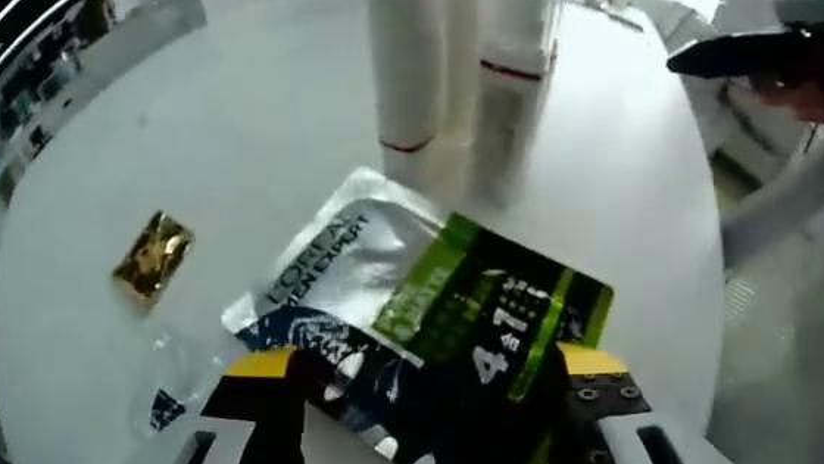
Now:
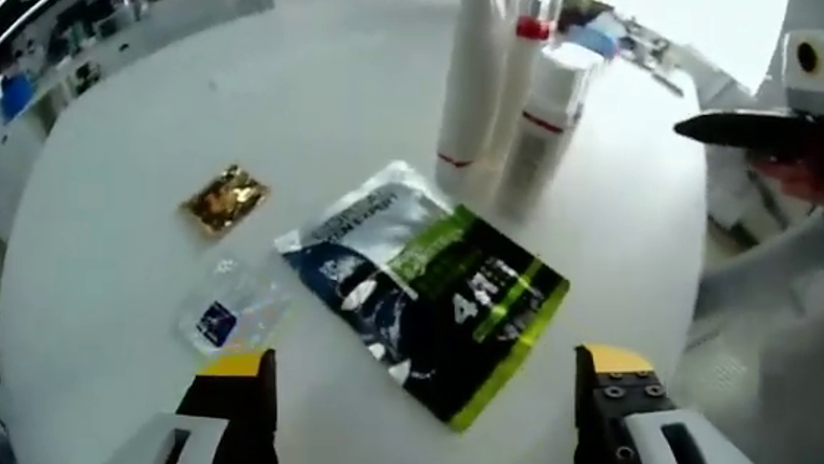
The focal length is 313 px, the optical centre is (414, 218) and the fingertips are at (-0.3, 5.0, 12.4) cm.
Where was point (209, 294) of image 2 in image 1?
[154, 381]
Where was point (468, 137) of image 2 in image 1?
[415, 112]
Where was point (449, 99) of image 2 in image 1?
[379, 68]
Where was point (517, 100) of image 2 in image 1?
[469, 51]
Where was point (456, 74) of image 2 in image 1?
[381, 33]
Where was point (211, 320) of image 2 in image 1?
[161, 413]
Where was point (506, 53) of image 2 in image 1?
out of view
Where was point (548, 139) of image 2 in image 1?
[524, 92]
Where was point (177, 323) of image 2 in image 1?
[132, 420]
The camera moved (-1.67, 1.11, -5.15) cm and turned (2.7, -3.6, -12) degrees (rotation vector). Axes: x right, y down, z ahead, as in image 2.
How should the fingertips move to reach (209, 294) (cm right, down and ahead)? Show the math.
Same point in image 1: (154, 381)
Lens distortion: too large to triangulate
Depth by eye ≈ 16.1 cm
Right of the camera ≈ -12.8 cm
Down from the camera ≈ 4.8 cm
Offset = (right, down, depth) - fingertips = (-12.8, 4.8, 16.1) - (-0.3, 5.0, 12.4) = (-12.5, -0.2, 3.7) cm
Between the fingers? no
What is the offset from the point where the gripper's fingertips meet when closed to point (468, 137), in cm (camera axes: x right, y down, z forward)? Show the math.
Same point in image 1: (415, 112)
Lens distortion: too large to triangulate
Depth by eye ≈ 19.2 cm
Right of the camera ≈ 3.5 cm
Down from the camera ≈ -5.1 cm
Offset = (right, down, depth) - fingertips = (3.5, -5.1, 19.2) - (-0.3, 5.0, 12.4) = (3.8, -10.1, 6.8) cm
Between the fingers? no
